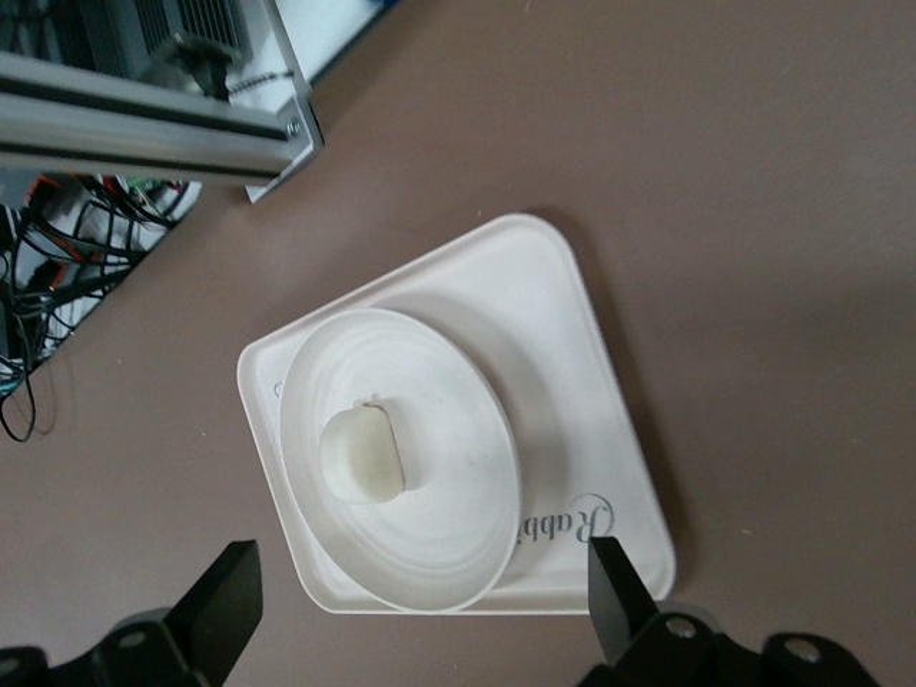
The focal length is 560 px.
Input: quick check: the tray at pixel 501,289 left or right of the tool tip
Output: Right.
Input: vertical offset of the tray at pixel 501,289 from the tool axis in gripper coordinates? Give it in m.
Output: 0.073 m up.
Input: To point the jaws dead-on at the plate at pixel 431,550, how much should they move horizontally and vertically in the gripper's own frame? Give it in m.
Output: 0.008 m to the left, 0.102 m down.
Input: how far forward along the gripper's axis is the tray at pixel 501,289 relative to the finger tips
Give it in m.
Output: 0.156 m.
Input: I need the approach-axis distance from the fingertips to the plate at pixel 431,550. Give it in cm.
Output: 19.9 cm.
